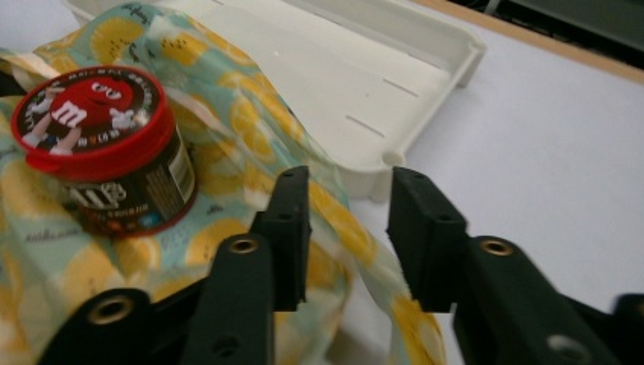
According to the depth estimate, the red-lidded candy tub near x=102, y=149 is 136 mm from the camera.
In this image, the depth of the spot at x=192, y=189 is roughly 196 mm.
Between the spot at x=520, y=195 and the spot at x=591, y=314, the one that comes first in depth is the spot at x=591, y=314.
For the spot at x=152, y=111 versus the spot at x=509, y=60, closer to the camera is the spot at x=152, y=111.
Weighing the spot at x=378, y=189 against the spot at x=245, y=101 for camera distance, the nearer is the spot at x=245, y=101.
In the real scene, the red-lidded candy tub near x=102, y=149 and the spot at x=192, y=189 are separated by 64 mm, point to point.
